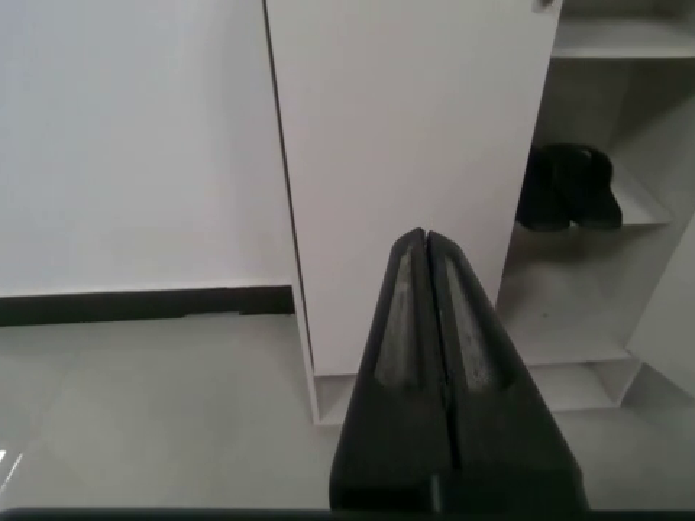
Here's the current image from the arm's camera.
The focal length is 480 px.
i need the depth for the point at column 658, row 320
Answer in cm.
55.2 cm
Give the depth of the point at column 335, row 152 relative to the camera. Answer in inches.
16.7 in
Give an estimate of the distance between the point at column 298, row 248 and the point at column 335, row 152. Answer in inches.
4.5 in
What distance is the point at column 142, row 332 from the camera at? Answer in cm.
84.6 cm
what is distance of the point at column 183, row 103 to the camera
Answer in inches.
24.8 in
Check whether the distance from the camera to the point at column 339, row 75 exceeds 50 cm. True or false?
false
